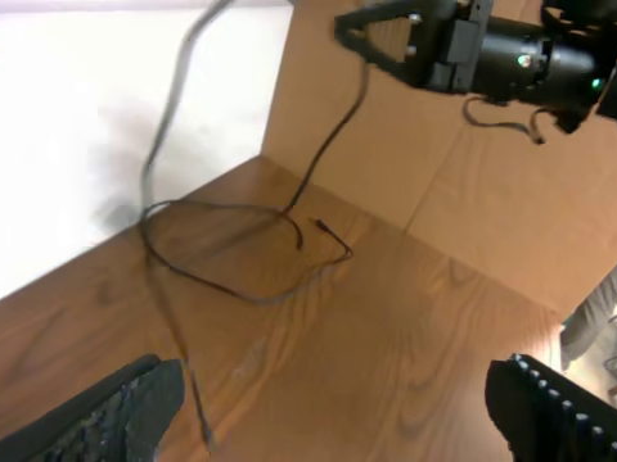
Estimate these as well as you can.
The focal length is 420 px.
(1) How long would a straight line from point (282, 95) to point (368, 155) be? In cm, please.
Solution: 24.2
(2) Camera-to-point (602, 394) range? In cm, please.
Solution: 195.9
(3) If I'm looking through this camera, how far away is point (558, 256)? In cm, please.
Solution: 84.1
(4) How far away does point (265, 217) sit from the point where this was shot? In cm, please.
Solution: 87.4
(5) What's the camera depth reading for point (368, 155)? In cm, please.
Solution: 93.8
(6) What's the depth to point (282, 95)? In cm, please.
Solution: 96.4
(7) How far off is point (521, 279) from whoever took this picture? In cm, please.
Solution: 90.3
